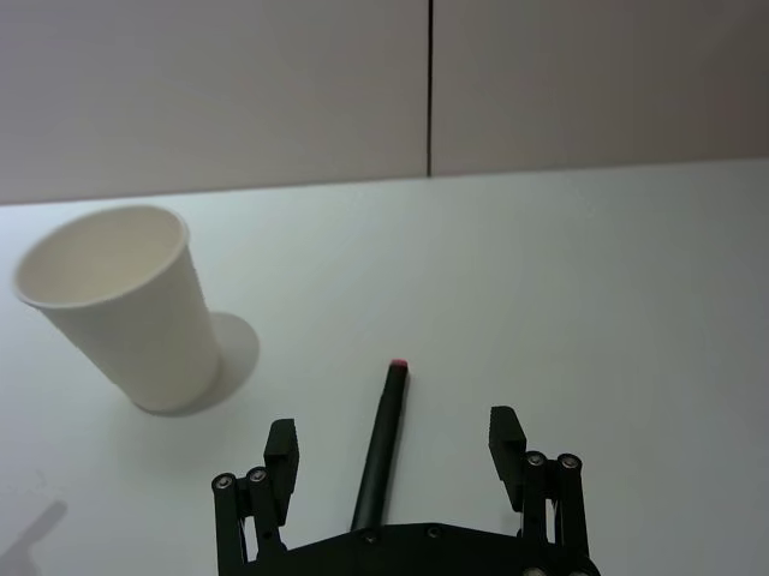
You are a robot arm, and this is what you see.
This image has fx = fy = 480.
Measured from the camera, the cup is 29 cm away.
The span of the cup from edge to edge is 8 cm.
Tip to tip, the cup measures about 12 cm.
